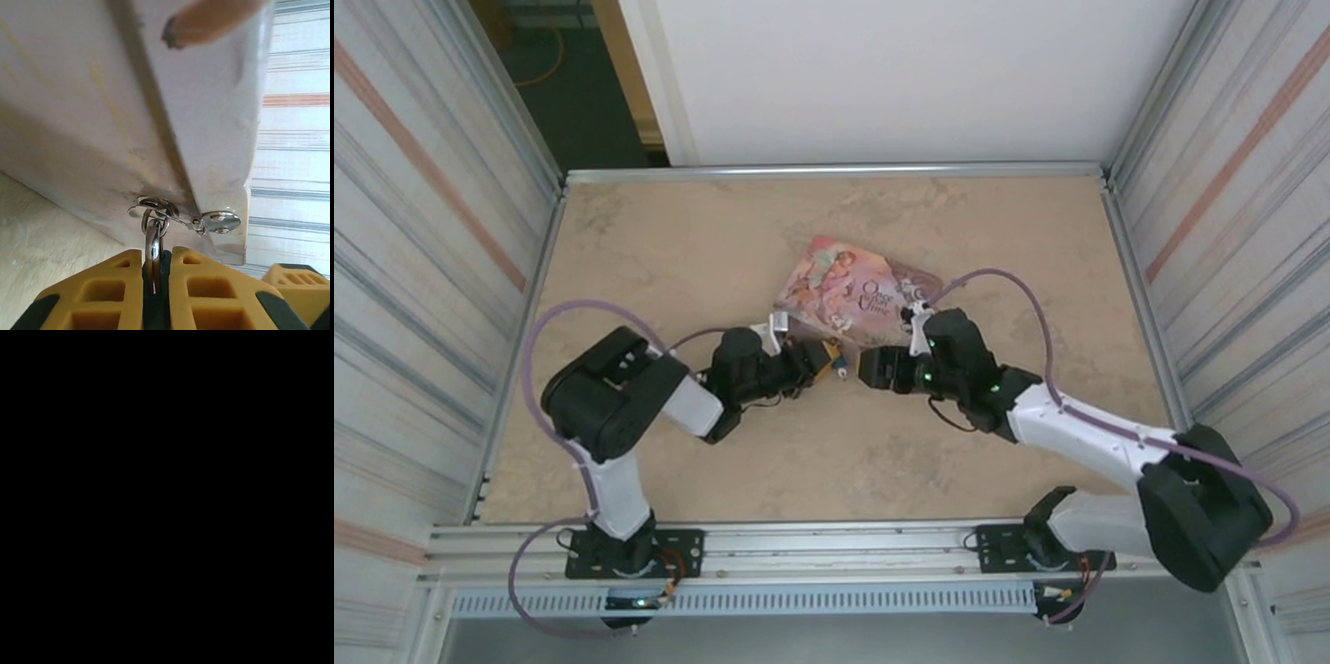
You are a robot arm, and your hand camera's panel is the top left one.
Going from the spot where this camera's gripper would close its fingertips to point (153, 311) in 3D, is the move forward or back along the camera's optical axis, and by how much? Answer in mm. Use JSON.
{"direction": "back", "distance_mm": 27}

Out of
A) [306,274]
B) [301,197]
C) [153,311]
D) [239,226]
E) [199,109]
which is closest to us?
[199,109]

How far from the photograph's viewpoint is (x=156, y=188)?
0.260 feet

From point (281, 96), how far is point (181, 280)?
2.255 ft

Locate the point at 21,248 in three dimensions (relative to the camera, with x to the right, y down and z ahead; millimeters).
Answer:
(-58, 34, 106)

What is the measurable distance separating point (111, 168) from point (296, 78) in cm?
70.4

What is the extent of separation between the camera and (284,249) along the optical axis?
65.2 cm

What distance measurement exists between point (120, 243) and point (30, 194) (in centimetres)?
9.5

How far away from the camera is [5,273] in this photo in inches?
3.89

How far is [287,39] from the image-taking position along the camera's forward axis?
0.664m

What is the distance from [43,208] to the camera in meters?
0.117

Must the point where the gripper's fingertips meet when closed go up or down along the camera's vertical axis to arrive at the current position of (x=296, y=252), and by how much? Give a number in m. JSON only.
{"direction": "down", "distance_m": 0.174}

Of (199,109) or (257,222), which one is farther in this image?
(257,222)

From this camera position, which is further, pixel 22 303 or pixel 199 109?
pixel 22 303

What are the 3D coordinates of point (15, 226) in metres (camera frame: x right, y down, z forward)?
(-0.059, 0.024, 0.103)

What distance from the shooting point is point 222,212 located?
0.083 m

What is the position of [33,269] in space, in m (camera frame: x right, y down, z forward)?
(-0.057, 0.045, 0.113)

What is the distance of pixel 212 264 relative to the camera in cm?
7.8

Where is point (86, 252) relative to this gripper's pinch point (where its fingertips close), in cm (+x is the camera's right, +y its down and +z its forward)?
(-4.2, 1.7, 6.0)

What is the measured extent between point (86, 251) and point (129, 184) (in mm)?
91

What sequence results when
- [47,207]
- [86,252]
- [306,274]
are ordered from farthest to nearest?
[306,274] → [86,252] → [47,207]

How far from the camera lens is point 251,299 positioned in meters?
0.061

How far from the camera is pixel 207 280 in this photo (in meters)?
0.072

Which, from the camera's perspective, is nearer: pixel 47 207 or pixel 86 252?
pixel 47 207

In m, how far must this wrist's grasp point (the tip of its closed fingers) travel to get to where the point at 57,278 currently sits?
0.064

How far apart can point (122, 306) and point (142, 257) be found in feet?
0.084

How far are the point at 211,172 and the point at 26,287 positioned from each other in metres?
0.097
